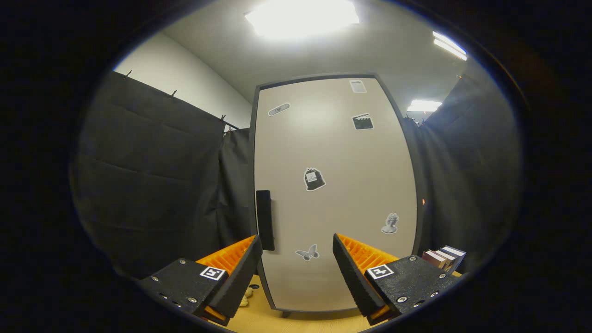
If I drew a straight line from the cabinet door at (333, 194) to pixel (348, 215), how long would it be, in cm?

5.6 cm

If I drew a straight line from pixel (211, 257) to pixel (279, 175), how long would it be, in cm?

24.8 cm

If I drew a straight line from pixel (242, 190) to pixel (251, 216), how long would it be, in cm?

72.1 cm

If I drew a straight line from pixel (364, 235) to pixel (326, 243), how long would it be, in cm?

8.0 cm

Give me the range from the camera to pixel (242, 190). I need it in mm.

973 mm

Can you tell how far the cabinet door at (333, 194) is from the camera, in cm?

28.5 cm

